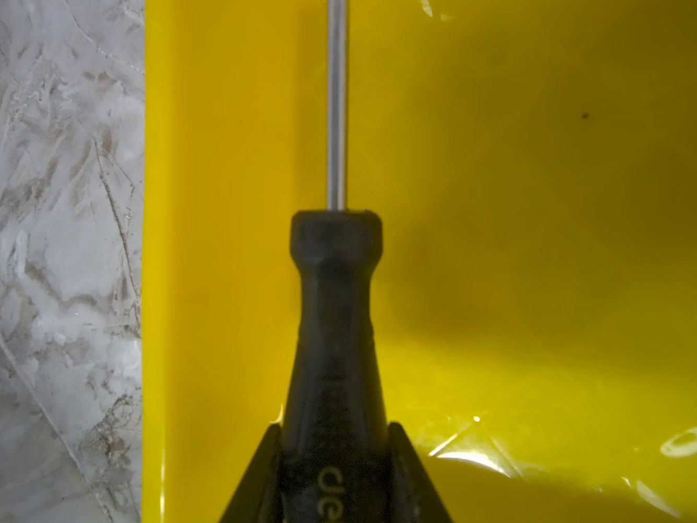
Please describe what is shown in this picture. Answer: A screwdriver with a black handle is seen from above over a glossy yellow plastic container, which rests on a grey and white marbled surface.
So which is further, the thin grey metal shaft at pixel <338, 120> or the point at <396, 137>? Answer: the point at <396, 137>
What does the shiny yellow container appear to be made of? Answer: Plastic
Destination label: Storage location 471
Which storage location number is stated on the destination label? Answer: 471
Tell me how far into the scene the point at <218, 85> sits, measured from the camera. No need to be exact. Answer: 10 centimeters
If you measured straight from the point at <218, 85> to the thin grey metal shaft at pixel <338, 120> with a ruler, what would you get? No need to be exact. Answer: 4 centimeters
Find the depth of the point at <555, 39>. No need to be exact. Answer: 12 centimeters
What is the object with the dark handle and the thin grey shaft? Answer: A screwdriver
